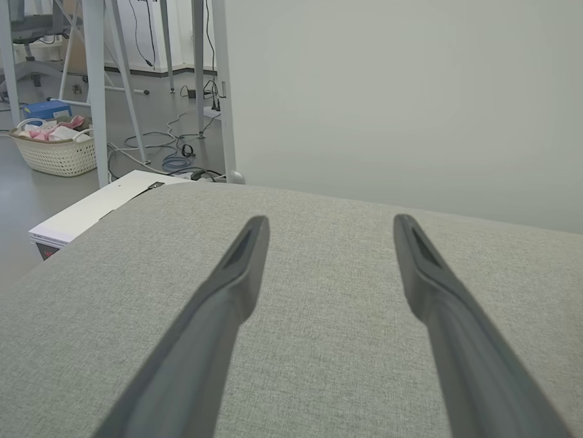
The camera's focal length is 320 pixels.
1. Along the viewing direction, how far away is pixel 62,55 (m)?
2.213 meters or so.
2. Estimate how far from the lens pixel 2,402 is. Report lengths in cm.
Around 22.7 centimeters.
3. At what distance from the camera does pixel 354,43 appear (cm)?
I'd estimate 54.9 centimeters.
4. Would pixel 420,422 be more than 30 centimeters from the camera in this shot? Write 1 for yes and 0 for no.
0
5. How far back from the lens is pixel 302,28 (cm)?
Estimated at 56.6 centimeters.
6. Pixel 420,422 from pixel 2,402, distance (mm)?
They're about 287 millimeters apart.
